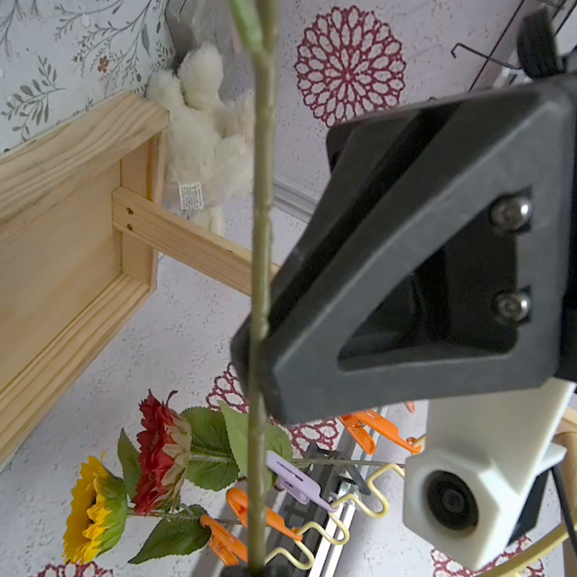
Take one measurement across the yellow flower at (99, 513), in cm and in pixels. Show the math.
True size ≈ 5.5 cm
Endpoints: (72, 507), (126, 519)
Apparent size = √((126 − 72)² + (519 − 507)²) = 55 px
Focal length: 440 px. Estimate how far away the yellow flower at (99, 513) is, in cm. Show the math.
Depth = focal length × true size / apparent size = 440 × 5.5 / 55 = 44.0 cm
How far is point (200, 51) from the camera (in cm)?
47.4
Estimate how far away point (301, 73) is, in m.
0.691
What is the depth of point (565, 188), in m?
0.102
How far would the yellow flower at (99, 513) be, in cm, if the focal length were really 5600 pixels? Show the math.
Depth = focal length × true size / apparent size = 5600 × 5.5 / 55 = 560.0 cm
